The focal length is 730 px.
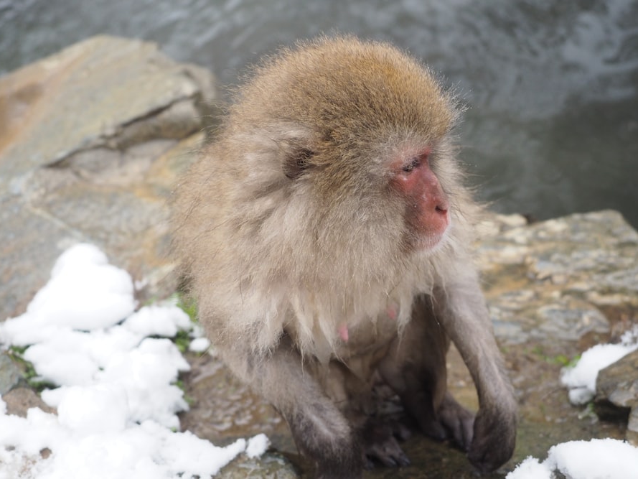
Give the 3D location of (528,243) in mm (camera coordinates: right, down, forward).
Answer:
(1283, 22, 4489)

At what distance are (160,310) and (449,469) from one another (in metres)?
1.70

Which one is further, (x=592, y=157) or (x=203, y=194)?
(x=592, y=157)

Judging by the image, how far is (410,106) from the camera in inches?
91.2

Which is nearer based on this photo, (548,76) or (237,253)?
(237,253)

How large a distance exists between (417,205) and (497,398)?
930 millimetres

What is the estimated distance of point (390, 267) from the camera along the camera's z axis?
242 cm

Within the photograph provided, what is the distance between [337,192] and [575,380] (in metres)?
1.70

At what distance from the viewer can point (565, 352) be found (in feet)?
11.9

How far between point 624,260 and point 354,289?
7.65ft

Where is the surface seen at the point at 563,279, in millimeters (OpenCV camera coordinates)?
(1377, 226, 4126)

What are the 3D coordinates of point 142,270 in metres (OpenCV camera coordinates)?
(-1.02, 0.18, 4.23)

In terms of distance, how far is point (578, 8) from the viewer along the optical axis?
776 cm

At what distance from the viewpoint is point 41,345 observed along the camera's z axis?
3499mm

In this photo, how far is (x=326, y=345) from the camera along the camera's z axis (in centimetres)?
275

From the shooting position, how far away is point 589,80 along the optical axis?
284 inches

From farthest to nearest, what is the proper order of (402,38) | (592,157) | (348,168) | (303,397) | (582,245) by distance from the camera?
(402,38) > (592,157) > (582,245) > (303,397) > (348,168)

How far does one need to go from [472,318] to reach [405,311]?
1.04 feet

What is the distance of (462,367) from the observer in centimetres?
368

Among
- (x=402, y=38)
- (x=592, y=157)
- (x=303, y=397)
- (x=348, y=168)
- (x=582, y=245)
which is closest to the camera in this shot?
(x=348, y=168)

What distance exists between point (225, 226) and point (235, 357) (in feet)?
1.85

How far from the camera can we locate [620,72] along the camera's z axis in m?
7.13

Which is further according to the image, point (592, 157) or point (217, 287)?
point (592, 157)
